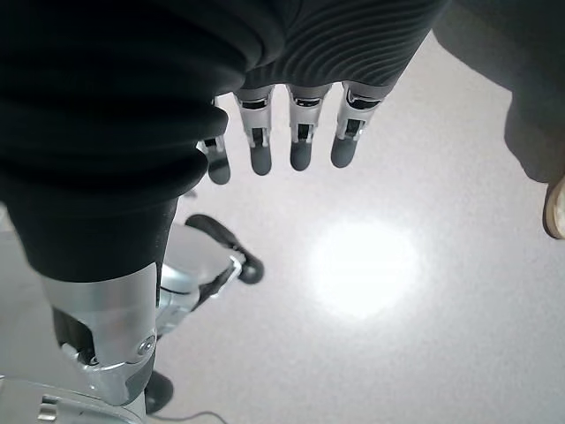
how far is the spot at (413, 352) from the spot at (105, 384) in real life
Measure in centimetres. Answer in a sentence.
The straight-line distance between the spot at (105, 384) and the spot at (413, 352) is 66.3 cm.
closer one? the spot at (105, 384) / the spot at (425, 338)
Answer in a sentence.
Of the spot at (425, 338) and the spot at (105, 384), the one nearer the lens is the spot at (105, 384).
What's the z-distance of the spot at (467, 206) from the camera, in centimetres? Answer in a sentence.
The estimated depth of the spot at (467, 206) from the camera is 61.2 cm.
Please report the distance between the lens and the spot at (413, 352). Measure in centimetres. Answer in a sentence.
As far as I can tell, the spot at (413, 352) is 58.5 cm from the camera.
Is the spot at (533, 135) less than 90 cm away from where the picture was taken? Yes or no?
yes
